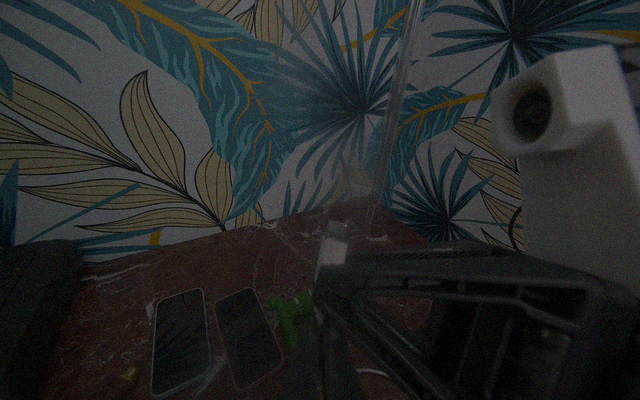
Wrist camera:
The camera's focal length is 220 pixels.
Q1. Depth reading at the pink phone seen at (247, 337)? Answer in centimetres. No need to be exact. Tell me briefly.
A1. Roughly 36 cm from the viewpoint.

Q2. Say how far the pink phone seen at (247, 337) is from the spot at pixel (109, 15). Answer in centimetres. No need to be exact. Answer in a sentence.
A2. The distance is about 52 cm.

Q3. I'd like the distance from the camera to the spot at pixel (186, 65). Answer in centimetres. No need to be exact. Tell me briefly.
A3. 42 cm or so.

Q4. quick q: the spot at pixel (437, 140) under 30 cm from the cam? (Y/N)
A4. N

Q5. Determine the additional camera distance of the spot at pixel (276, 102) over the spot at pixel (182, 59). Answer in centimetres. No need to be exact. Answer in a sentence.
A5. I'd say 13 cm.

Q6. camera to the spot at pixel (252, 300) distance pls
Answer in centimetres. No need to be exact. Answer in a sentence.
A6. The depth is 41 cm.

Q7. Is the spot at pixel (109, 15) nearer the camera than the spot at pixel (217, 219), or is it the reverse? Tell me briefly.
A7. Looks like the spot at pixel (109, 15).

